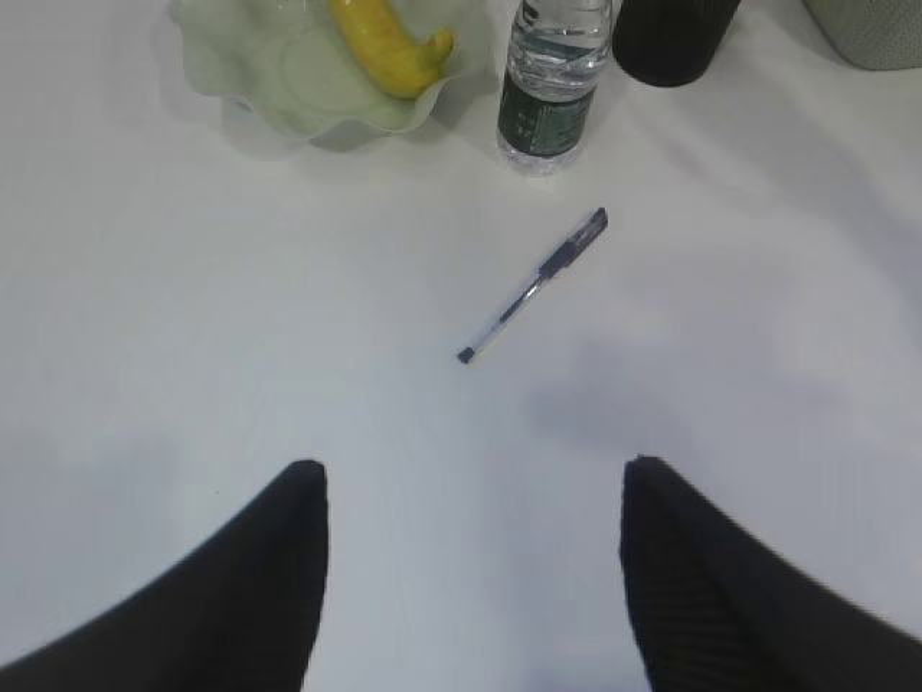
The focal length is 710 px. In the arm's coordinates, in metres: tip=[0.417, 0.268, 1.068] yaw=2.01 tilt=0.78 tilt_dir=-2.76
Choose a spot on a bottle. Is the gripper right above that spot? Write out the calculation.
Bottle: pixel (562, 36)
Where the gripper would land: (430, 591)
Error right in the picture ~ 0.063 m
Error up in the picture ~ 0.290 m
Picture right, in the arm's axes = (cos(yaw), sin(yaw)) = (cos(2.01), sin(2.01)) = (-0.425, 0.905)
Picture up, in the arm's axes = (-sin(yaw), cos(yaw)) = (-0.905, -0.425)
Move = error right * picture right + error up * picture up = 0.063 * (-0.425, 0.905) + 0.290 * (-0.905, -0.425) = (-0.289, -0.066) m
New position = tip + move = (0.417, 0.268) + (-0.289, -0.066) = (0.128, 0.202) m
Distance to move = sqrt((-0.289)**2 + (-0.066)**2) = 0.296 m
Lined up (within 0.02 m)? 0.296 >= 0.02, so no
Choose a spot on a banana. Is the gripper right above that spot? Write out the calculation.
Banana: pixel (398, 64)
Where the gripper would land: (430, 591)
Error right in the picture ~ -0.033 m
Error up in the picture ~ 0.336 m
Picture right, in the arm's axes = (cos(yaw), sin(yaw)) = (cos(2.01), sin(2.01)) = (-0.425, 0.905)
Picture up, in the arm's axes = (-sin(yaw), cos(yaw)) = (-0.905, -0.425)
Move = error right * picture right + error up * picture up = -0.033 * (-0.425, 0.905) + 0.336 * (-0.905, -0.425) = (-0.290, -0.173) m
New position = tip + move = (0.417, 0.268) + (-0.290, -0.173) = (0.127, 0.095) m
Distance to move = sqrt((-0.290)**2 + (-0.173)**2) = 0.338 m
Lined up (within 0.02 m)? 0.338 >= 0.02, so no
